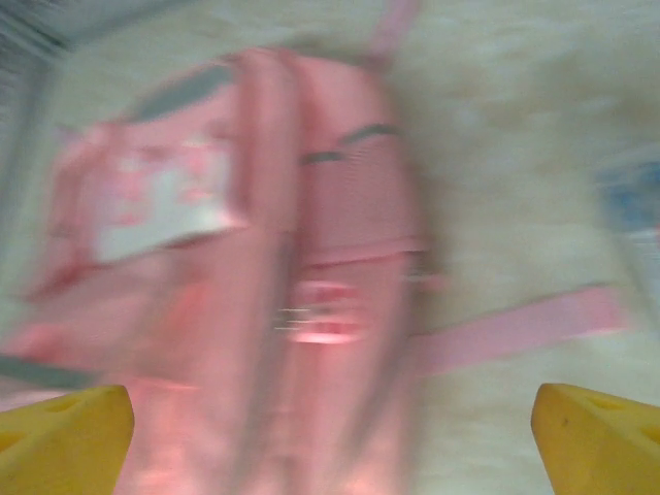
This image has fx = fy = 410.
> how far apart the spot at (25,463) and the point at pixel (259,259)
[millimeters] Reply in plain English.
177 mm or so.
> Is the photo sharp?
No, it is noticeably blurry.
> Please give distance of the spot at (469,192) from the spot at (259,413). [millimeters] Reply in plain English.
I get 198 mm.
> Please report the distance between the lens and the point at pixel (259,259). [millimeters] Reply in plain English.
It's roughly 236 mm from the lens.
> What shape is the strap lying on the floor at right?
Long, flat strip
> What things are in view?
Pink backpack, yellow gripper fingers, a partly visible blue and white item
